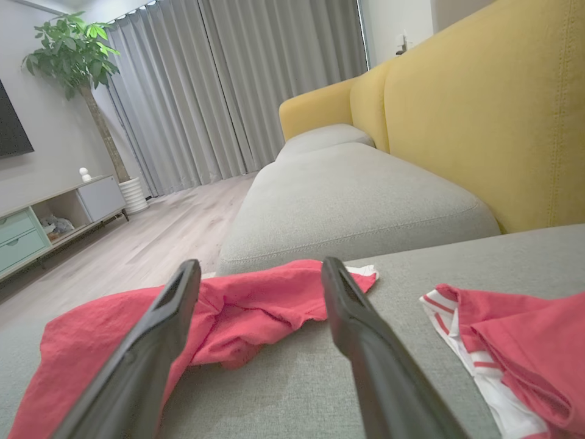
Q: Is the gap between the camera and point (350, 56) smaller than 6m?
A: Yes
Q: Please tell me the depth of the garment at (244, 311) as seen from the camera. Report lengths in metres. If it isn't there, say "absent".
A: 0.27
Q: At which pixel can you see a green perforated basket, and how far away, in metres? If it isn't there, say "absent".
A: absent
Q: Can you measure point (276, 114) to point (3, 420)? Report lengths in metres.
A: 3.61
